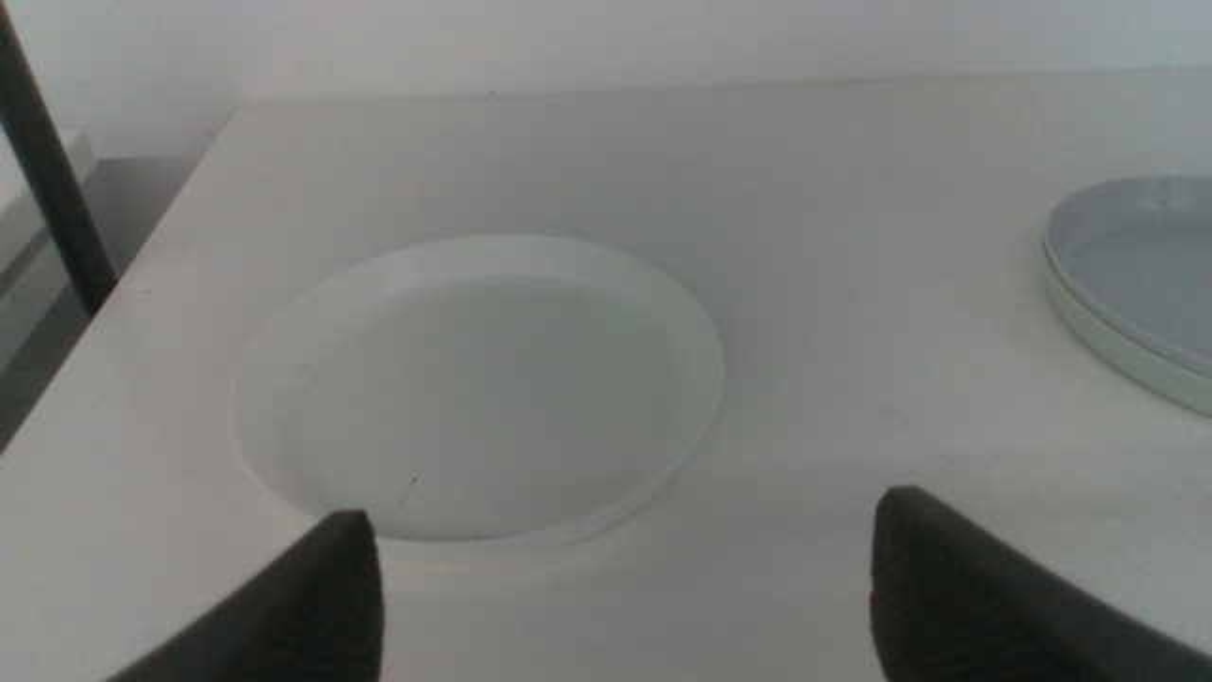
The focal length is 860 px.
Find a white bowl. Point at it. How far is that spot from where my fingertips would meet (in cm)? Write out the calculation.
Where the fingertips would meet: pixel (633, 564), depth ≈ 11.9 cm
White bowl: pixel (480, 385), depth ≈ 34.9 cm
Ahead = object depth − fingertip depth = 34.9 − 11.9 = 23.0 cm
Right of the fingertips ≈ -5.5 cm
Down from the fingertips ≈ -1.3 cm
Straight-line distance = √(ahead² + right² + down²) = √(23.0² + (-5.5)² + (-1.3)²) = 23.7 cm
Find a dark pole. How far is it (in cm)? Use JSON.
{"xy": [46, 161], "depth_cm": 37.3}
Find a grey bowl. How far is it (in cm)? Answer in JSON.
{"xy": [1146, 247], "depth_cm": 42.8}
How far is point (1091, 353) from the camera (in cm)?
36.3
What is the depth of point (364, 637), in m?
0.111
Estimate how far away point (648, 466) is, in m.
0.308
